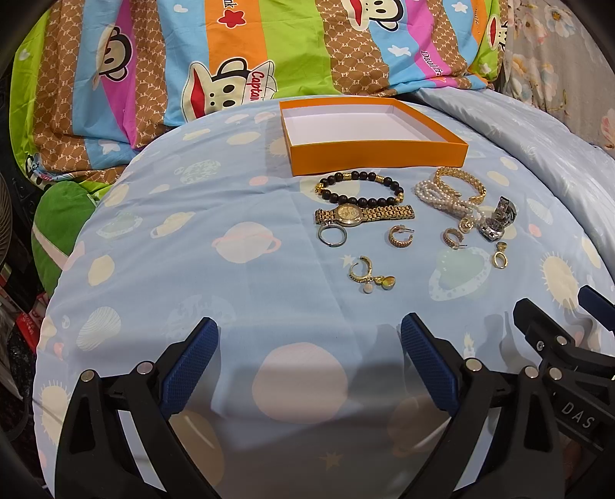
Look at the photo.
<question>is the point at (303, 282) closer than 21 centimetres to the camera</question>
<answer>Yep</answer>
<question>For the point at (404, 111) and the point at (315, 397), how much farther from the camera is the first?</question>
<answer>The gap is 22.2 centimetres.</answer>
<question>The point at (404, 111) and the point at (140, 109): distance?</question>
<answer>It's about 58.1 centimetres.</answer>
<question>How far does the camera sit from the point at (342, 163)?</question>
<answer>The point at (342, 163) sits about 21.5 centimetres away.</answer>
